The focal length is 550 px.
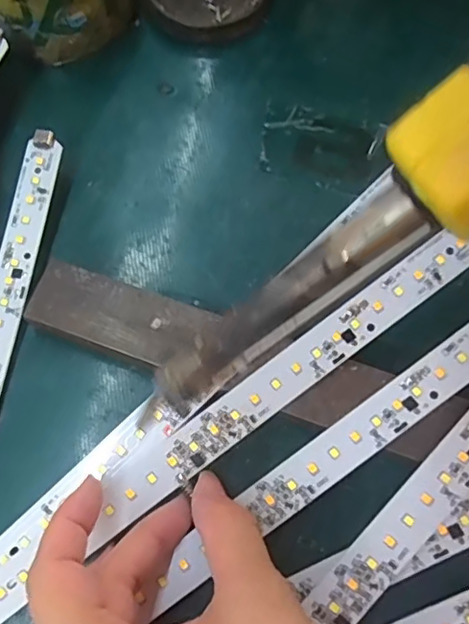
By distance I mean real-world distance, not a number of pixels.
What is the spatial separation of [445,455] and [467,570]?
0.134 ft

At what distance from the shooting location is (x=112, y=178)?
27.0cm

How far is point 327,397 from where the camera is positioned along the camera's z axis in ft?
0.715

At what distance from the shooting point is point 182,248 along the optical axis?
257 mm

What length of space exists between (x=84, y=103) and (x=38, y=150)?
4.5 centimetres

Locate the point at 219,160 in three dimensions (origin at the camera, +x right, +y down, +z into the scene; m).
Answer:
(-0.008, -0.075, 0.275)

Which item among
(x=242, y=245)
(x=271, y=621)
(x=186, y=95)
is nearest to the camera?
(x=271, y=621)

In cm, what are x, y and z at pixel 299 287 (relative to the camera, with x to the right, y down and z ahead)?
(1.7, -0.6, 14.3)

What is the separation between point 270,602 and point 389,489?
2.98 inches

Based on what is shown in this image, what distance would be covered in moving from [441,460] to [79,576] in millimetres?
132

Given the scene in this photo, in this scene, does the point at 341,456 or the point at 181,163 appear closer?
the point at 341,456

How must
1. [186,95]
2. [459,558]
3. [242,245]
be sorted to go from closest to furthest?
[459,558] < [242,245] < [186,95]

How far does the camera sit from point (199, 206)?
266 millimetres

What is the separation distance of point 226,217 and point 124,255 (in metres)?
0.052

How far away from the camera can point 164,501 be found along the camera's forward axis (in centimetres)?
20.6

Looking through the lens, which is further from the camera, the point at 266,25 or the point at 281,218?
the point at 266,25

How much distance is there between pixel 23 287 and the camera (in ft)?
0.789

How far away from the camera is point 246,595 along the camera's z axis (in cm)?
16.0

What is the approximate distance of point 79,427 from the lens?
8.87 inches

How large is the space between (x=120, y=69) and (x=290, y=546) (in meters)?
0.251

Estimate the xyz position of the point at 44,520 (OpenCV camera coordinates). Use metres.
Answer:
(-0.073, 0.080, 0.203)

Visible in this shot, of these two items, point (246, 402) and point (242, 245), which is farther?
point (242, 245)

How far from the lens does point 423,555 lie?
0.201m
